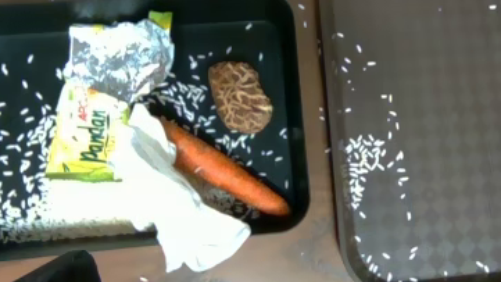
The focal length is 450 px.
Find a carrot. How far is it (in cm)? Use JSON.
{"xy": [226, 167], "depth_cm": 34.2}
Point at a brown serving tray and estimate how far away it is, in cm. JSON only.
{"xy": [490, 70], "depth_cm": 39.8}
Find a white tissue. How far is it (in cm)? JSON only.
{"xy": [178, 209], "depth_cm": 29.3}
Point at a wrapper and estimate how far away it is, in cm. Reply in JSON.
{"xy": [108, 90], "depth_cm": 34.9}
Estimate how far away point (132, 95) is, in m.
0.354
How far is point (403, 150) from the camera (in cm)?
37.8
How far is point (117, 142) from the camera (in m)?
0.299
